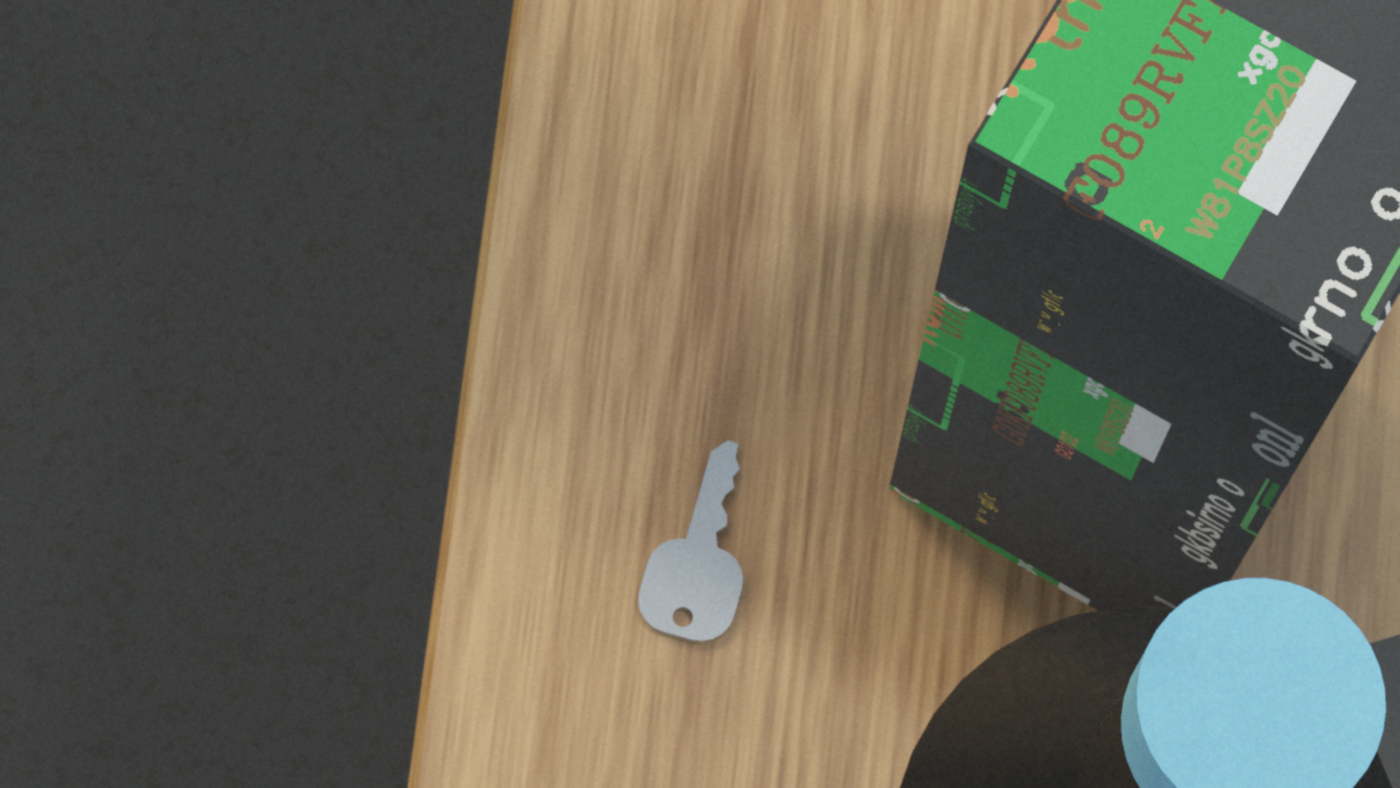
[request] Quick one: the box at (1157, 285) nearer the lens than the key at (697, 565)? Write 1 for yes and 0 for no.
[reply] 1
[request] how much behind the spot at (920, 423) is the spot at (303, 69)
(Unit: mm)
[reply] 754 mm.
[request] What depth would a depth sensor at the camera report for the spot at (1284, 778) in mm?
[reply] 499 mm.
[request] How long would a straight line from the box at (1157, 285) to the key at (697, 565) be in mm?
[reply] 200 mm.
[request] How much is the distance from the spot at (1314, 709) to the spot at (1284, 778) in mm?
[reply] 9 mm.
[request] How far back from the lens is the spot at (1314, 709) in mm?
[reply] 501 mm.
